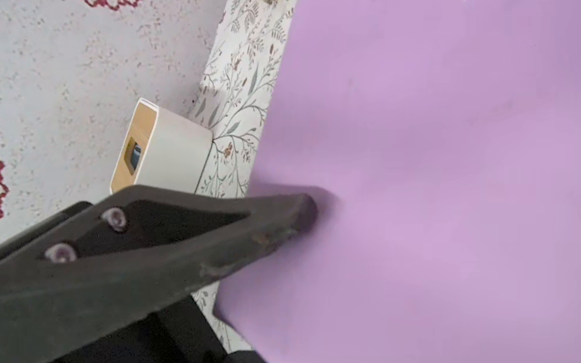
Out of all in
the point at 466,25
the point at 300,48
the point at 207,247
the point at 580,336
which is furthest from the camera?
the point at 300,48

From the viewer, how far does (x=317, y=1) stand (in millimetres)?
129

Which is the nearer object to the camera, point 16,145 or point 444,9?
point 444,9

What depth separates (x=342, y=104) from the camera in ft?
0.335

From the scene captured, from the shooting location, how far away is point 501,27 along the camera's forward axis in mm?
64

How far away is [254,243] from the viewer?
9.3cm

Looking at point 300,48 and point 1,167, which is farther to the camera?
point 1,167

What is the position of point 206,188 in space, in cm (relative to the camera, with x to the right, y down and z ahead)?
(-8.3, 0.9, 41.6)

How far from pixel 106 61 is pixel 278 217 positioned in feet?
1.879

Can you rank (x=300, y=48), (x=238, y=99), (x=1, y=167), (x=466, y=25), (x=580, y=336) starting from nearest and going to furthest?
(x=580, y=336) → (x=466, y=25) → (x=300, y=48) → (x=238, y=99) → (x=1, y=167)

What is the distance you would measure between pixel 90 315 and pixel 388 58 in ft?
0.286

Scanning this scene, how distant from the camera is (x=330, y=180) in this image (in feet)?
0.315

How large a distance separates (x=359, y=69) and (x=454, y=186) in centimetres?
4.8

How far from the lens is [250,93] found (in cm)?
39.0

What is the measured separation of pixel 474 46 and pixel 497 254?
1.42 inches

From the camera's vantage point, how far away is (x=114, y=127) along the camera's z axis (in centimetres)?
60.4

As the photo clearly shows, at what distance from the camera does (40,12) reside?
0.550 meters

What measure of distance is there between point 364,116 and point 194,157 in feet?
1.192

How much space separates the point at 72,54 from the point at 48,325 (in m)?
0.561

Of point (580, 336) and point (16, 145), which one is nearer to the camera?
point (580, 336)

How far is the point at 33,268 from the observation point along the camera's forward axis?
0.097 metres

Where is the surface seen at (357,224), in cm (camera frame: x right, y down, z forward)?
(1.4, 0.9, 8.2)

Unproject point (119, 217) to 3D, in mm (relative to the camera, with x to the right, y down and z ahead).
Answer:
(-50, 11, 123)
